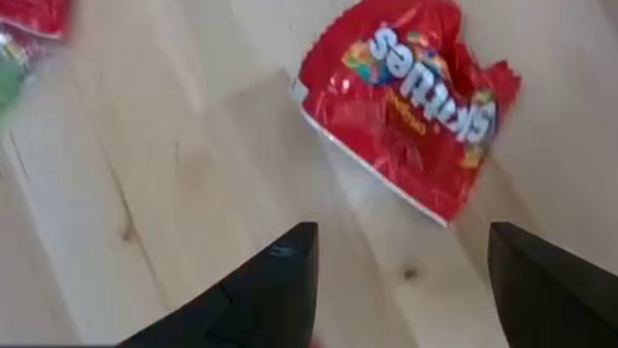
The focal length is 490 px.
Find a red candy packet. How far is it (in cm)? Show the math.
Position in the image: (396, 93)
Edge pixels: (334, 22), (489, 146)
Size in pixels = √((489 − 334)² + (146 − 22)²) = 198 px
Real size ≈ 7.0 cm
Depth = focal length × real size ÷ size in pixels = 490 × 7.0 ÷ 198 = 17.3 cm
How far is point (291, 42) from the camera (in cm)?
19.2
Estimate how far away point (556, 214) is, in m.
0.171
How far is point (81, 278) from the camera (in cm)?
20.9
